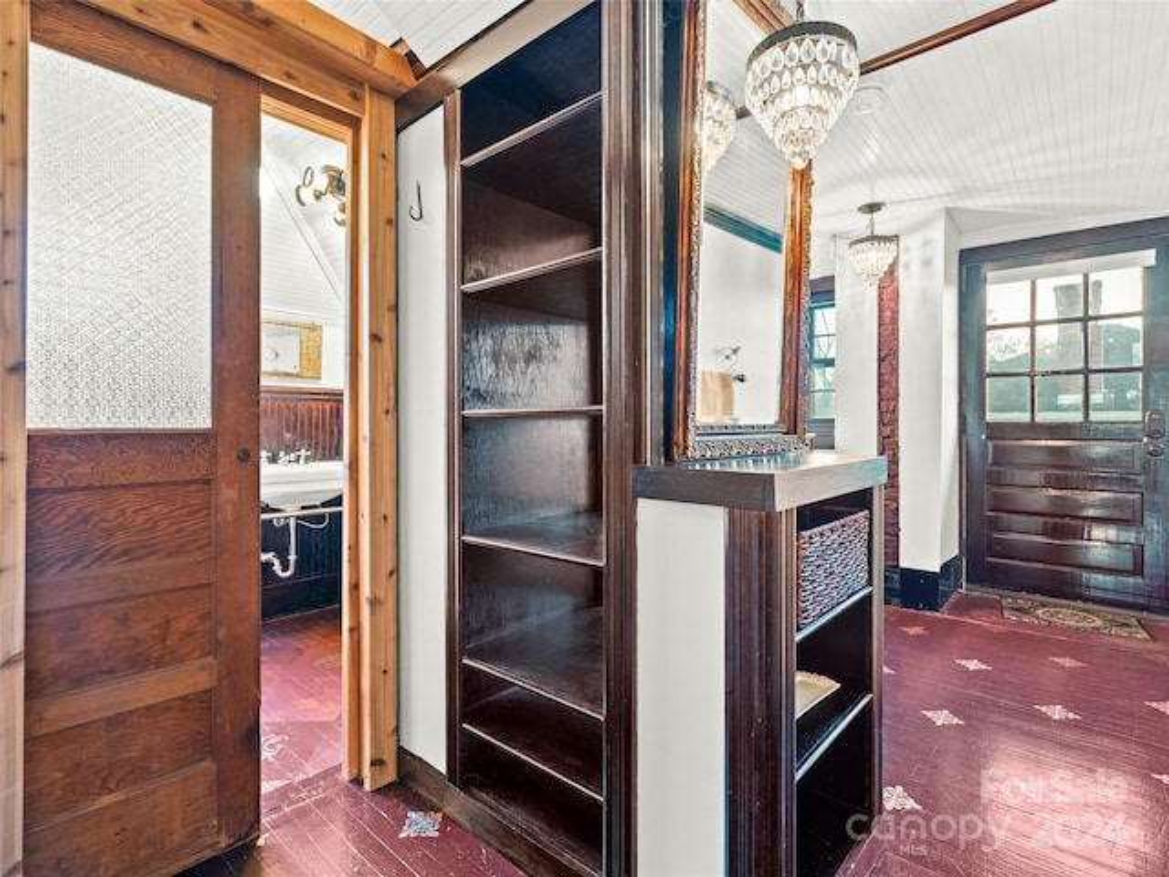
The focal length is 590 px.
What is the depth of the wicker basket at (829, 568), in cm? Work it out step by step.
Endpoints: (810, 507), (809, 626)
True size ≈ 29.1 cm
Apparent size = sqrt((810 - 809)^2 + (626 - 507)^2) = 119 px
Distance = focal length * true size / apparent size = 590 * 29.1 / 119 = 144.3 cm
